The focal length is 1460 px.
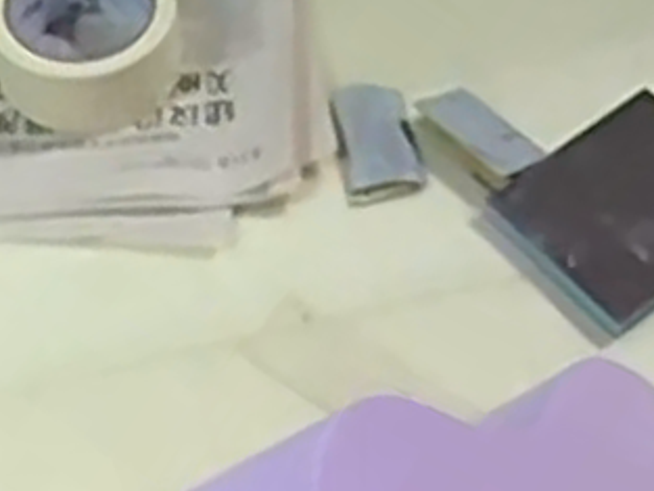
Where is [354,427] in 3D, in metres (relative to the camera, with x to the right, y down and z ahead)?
(0.007, 0.044, 0.360)

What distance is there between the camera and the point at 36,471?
669mm

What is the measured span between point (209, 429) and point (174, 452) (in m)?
0.019

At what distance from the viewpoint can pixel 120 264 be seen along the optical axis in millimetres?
714

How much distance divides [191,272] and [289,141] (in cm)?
9.0

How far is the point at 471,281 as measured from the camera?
2.333 ft

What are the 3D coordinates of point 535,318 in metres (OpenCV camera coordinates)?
(0.101, 0.035, 0.702)

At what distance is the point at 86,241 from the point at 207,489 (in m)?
0.362

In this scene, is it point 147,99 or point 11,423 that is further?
point 147,99

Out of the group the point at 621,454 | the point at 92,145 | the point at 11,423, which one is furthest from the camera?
the point at 92,145

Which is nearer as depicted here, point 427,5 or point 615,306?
point 615,306

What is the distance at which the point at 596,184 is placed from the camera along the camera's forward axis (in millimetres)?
710

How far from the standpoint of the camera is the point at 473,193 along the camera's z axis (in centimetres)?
73.1

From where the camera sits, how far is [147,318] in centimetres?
69.7

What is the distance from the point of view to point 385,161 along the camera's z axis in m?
0.746

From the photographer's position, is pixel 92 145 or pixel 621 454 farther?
pixel 92 145

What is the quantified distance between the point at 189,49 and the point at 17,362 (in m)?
0.201

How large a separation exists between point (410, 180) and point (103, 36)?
200 mm

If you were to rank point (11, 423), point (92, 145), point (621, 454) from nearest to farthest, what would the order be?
point (621, 454) → point (11, 423) → point (92, 145)

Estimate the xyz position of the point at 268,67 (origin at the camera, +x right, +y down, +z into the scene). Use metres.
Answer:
(-0.032, -0.096, 0.784)

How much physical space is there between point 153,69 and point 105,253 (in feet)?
0.368

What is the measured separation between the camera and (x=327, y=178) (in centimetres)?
74.4

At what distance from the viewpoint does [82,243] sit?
0.722m
